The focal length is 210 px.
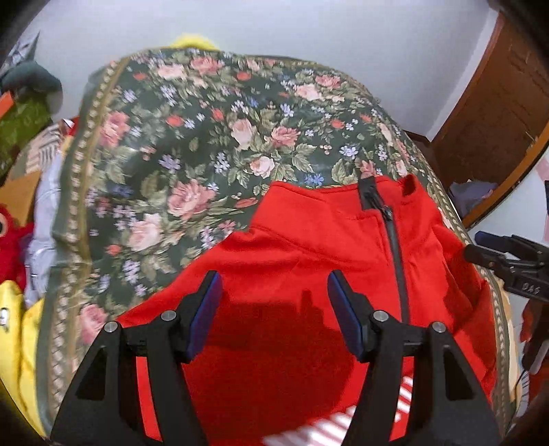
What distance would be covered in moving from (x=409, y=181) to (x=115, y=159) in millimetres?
360

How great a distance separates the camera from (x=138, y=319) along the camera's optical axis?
15.7 cm

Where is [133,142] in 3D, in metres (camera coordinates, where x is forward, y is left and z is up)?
(0.208, 0.178, 0.100)

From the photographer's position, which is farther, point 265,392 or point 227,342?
point 227,342

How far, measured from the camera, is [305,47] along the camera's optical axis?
2.833 ft

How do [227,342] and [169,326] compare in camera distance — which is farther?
[227,342]

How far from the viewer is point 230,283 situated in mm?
174

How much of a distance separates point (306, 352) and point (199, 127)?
286 mm

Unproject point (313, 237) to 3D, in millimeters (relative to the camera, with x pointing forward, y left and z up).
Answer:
(179, -33, -14)

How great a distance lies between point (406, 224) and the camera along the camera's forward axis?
178 millimetres

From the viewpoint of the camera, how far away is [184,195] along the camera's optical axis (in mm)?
259

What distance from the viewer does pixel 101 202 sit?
0.19 metres

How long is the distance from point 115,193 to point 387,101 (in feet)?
5.71

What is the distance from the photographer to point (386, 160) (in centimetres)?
30.6

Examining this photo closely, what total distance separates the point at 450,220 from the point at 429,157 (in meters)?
1.76

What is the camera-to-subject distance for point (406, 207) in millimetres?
185

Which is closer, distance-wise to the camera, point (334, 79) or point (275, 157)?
point (275, 157)
